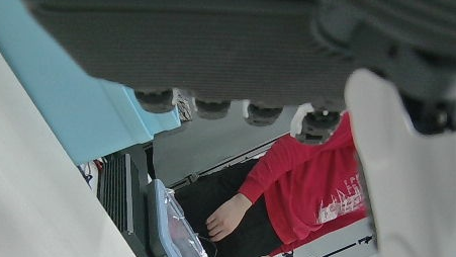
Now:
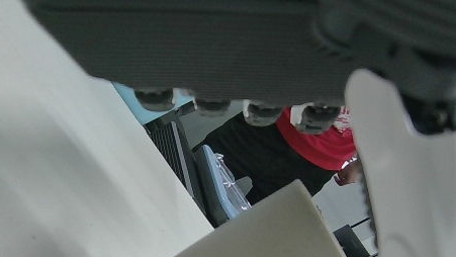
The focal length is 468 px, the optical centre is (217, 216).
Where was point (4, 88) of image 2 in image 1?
out of view
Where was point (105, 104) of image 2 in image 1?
[33, 149]
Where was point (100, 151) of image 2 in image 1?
[13, 199]
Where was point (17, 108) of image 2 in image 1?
out of view
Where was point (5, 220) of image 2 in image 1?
out of view
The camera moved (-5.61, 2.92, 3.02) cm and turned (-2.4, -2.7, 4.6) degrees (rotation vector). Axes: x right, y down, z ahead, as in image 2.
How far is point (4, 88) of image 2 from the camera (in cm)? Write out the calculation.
In image 1: out of view, so can't triangulate
Depth ≈ 24.1 cm
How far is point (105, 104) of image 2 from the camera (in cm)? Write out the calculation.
In image 1: (33, 149)
Lens distortion: small
Without the rotation = (33, 149) rotated by (2.4, 2.7, -4.6) degrees = (51, 144)
Disparity in x = 51 - 105 = -54 px
Pixels from centre = 51 - 217 = -166 px
Depth = (focal length × move right - pixels from centre × move ahead) / disparity = (468 × (-5.61) - (-166) × 3.02) / (-54) = (-2625.48 - (-501.32)) / (-54) = -2124.16 / (-54) = 39.3 cm
